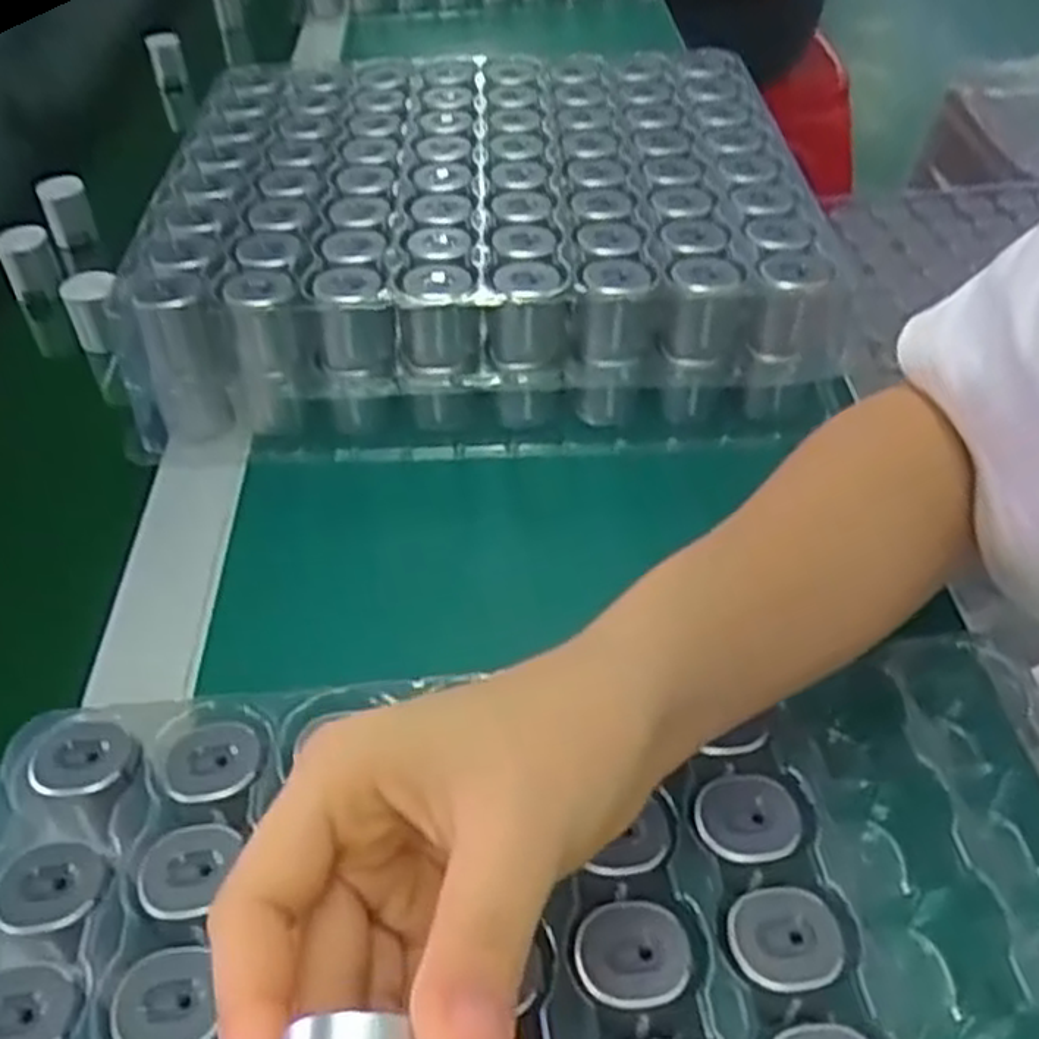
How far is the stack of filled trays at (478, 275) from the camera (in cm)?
55.0
